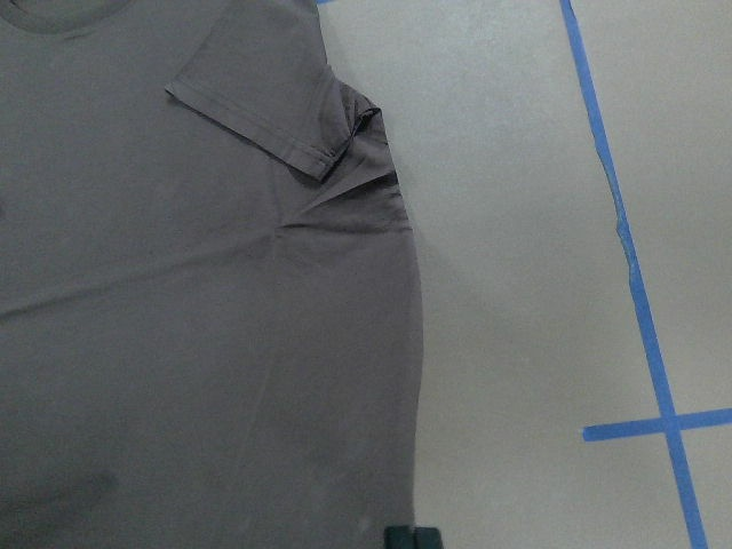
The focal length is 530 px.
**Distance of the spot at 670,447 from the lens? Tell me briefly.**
It's about 35.5 cm away.

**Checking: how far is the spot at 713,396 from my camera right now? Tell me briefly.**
Somewhere near 35.9 cm.

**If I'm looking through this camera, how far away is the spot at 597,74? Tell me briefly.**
It's about 42.8 cm away.

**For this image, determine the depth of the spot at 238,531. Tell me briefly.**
Somewhere near 36.4 cm.

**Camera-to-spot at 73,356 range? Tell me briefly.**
Its depth is about 39.9 cm.

